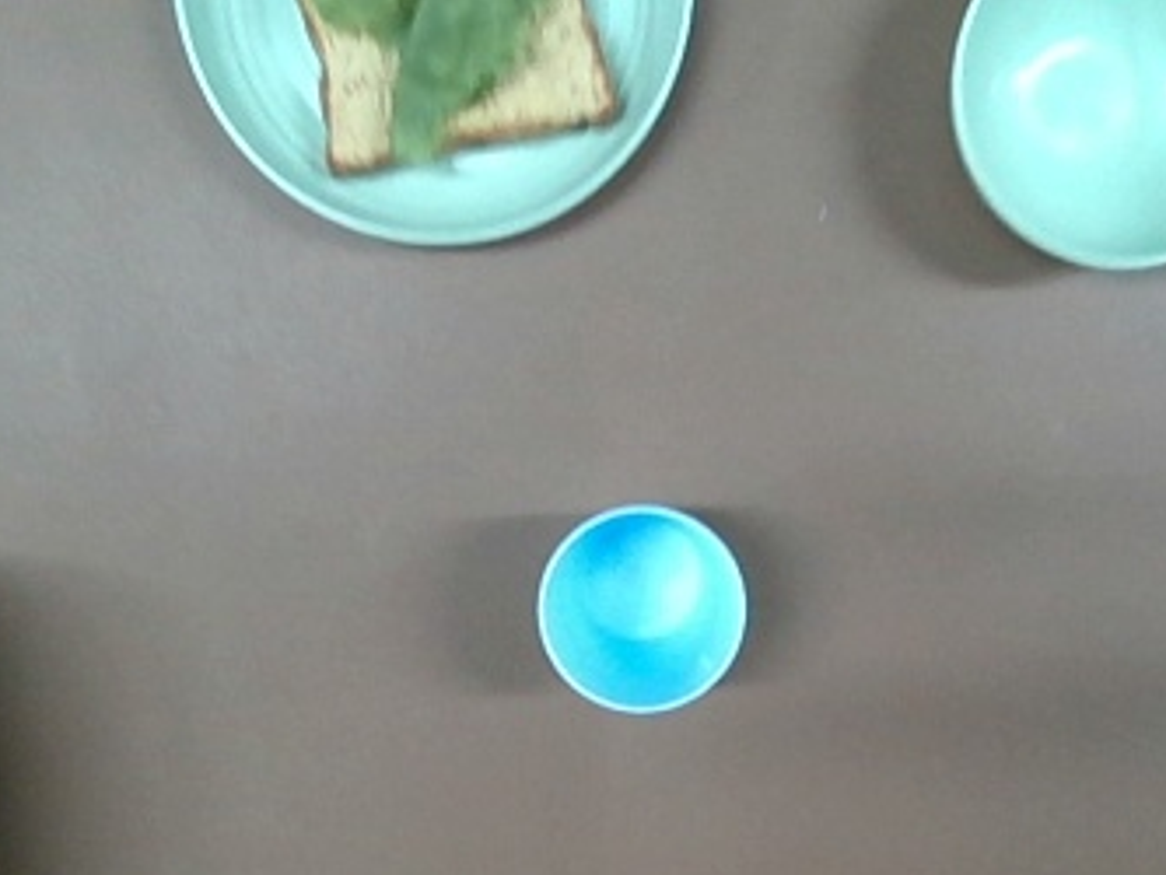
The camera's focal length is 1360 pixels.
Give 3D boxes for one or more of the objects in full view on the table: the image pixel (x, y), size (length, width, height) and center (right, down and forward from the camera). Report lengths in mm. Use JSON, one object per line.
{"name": "small blue cup", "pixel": [642, 607], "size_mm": [81, 73, 58], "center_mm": [25, 69, 550]}

